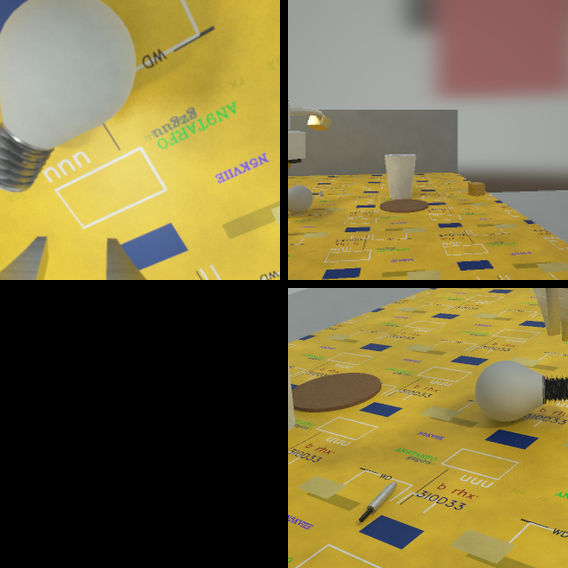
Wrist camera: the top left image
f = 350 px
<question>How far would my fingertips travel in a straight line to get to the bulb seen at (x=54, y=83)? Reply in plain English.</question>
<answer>The straight-line distance between the gripper tips and the bulb seen at (x=54, y=83) is 6.1 cm.</answer>
